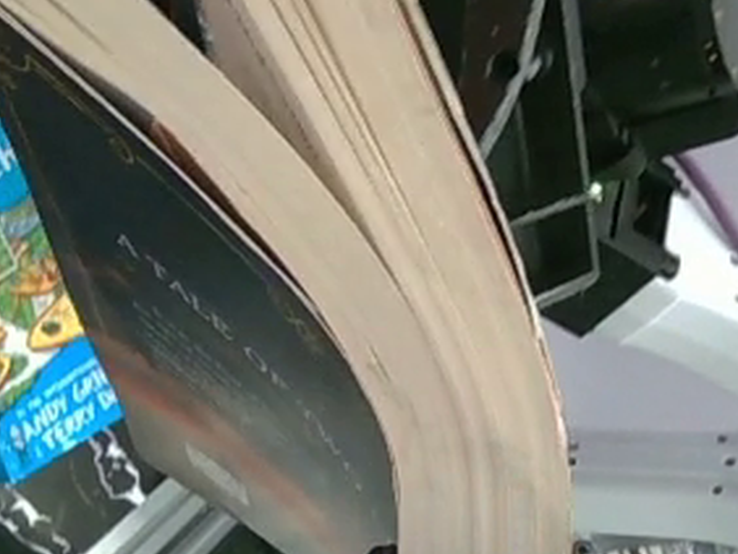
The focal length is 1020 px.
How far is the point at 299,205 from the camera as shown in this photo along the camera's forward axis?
0.13 metres

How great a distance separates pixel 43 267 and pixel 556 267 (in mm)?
343

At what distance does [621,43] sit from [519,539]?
0.860ft

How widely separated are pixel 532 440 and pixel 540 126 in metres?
0.18

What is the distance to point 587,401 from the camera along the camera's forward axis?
3.102ft

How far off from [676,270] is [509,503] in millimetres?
311

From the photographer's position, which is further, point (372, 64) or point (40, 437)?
point (40, 437)

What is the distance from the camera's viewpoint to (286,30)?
13.9cm

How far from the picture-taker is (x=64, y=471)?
586 mm

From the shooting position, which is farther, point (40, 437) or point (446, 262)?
point (40, 437)

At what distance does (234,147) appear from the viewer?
13.7 cm

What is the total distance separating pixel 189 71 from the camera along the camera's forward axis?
14.0 centimetres

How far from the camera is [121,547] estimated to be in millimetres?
599

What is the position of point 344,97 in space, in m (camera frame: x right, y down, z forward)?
(-0.003, -0.023, 0.135)

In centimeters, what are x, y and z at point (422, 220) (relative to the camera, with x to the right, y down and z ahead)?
(0.7, -0.7, 12.9)

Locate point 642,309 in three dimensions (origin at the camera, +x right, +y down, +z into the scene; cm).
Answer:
(11.4, 1.3, 41.6)

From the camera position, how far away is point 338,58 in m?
0.14

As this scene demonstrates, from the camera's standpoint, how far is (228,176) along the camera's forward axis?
5.37 inches

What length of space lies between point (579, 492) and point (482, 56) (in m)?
0.36
